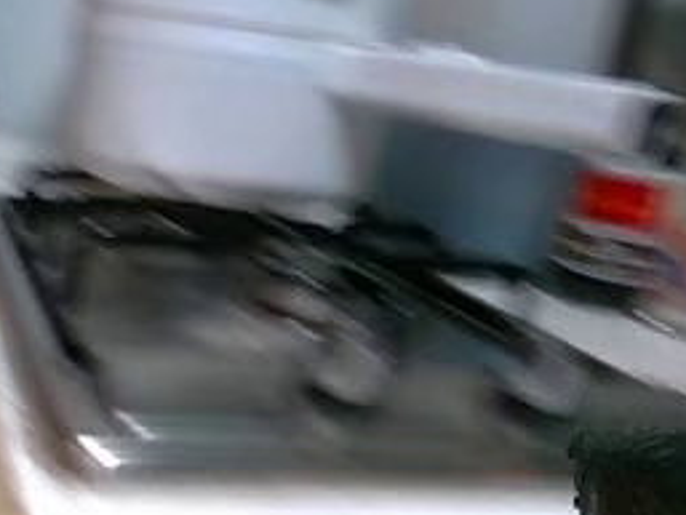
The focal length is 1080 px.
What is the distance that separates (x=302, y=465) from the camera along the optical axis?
33.2 centimetres

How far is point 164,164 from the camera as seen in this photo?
585 millimetres

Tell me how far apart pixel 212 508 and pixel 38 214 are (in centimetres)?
36.0

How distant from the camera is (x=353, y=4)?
59.4cm

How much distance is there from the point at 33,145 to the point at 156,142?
21.2 cm

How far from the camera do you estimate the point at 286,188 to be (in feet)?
1.977

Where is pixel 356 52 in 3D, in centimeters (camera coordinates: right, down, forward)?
(0.5, -10.8, 59.5)

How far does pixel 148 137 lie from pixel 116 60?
4.7 cm

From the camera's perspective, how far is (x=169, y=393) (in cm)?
35.2

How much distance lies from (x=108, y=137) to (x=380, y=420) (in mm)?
297

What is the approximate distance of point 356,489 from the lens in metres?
0.330

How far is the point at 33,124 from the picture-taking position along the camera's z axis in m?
0.758

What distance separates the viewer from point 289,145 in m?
0.595

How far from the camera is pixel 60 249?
54.9 cm

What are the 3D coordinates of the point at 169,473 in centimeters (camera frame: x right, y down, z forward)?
(-5.1, 6.4, 31.4)

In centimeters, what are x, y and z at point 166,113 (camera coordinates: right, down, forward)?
(-9.5, -7.7, 58.2)
